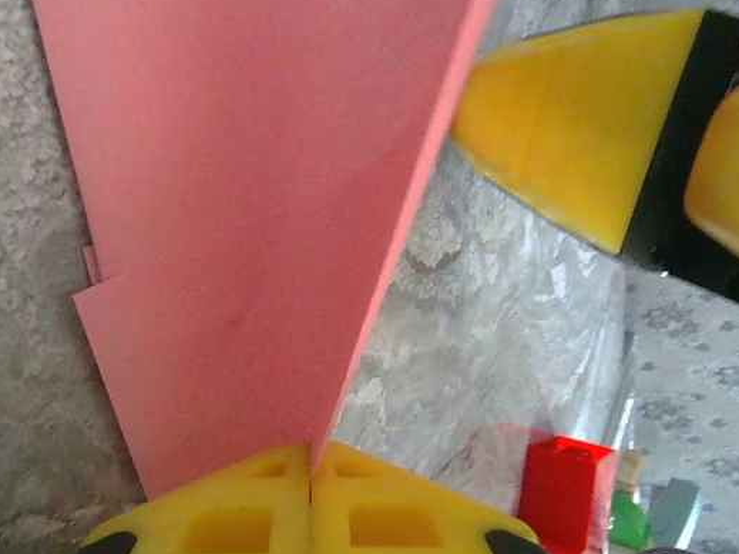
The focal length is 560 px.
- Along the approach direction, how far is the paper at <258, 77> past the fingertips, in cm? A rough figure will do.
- 1 cm
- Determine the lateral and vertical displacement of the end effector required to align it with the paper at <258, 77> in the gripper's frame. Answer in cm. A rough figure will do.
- left by 1 cm, up by 6 cm
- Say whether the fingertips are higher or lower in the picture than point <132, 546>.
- higher
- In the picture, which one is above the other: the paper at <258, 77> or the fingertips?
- the paper at <258, 77>
